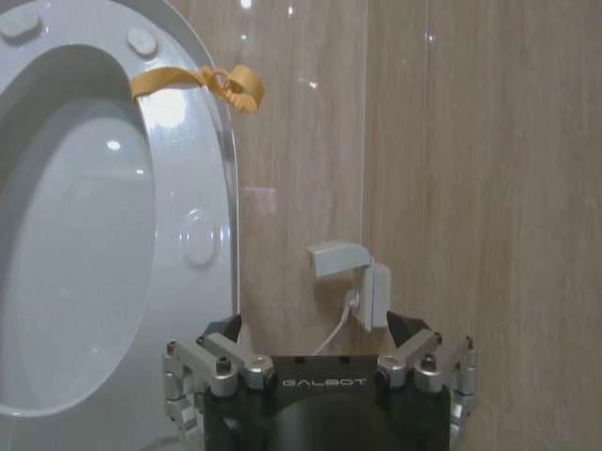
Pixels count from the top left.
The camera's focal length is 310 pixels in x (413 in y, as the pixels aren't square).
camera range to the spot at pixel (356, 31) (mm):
751
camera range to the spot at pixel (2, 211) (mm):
359
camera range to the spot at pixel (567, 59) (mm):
292
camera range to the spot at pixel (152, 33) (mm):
371
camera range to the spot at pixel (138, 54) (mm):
361
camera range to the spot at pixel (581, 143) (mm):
277
